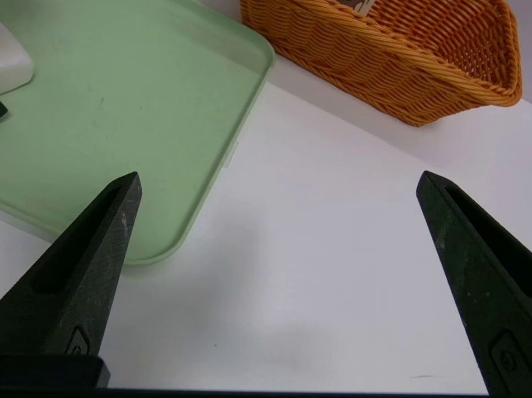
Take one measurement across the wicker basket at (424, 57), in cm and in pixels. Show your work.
Actual span: about 20.9 cm
Opposite edges: (293, 60), (519, 60)
Span in pixels = 519 - 293 = 226 px
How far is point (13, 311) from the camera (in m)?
0.07
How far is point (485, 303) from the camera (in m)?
0.08
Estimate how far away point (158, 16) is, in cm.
35.0
